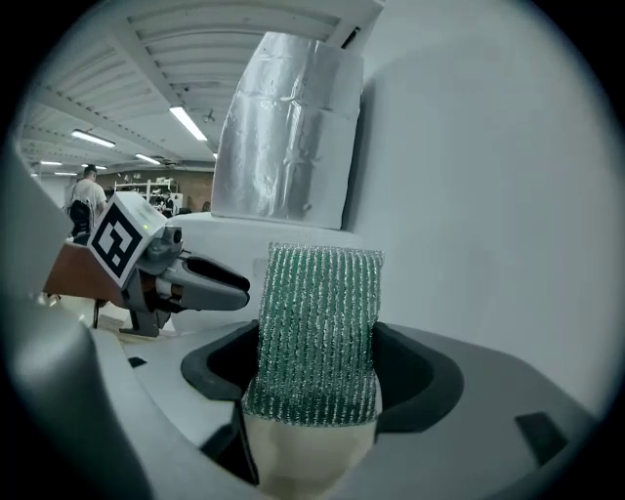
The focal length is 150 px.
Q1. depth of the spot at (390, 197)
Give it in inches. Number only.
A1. 12.8

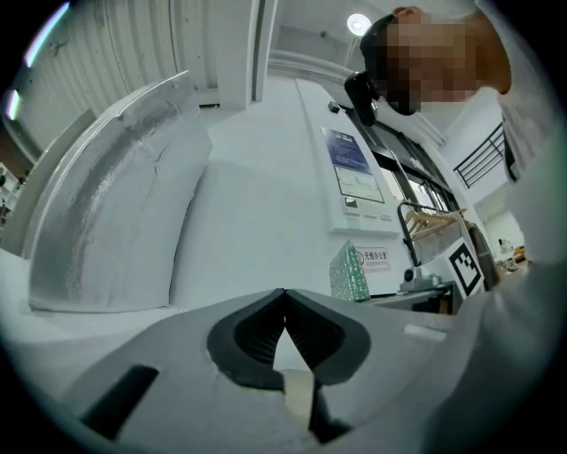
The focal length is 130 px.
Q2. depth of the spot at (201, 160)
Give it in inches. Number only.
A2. 18.4

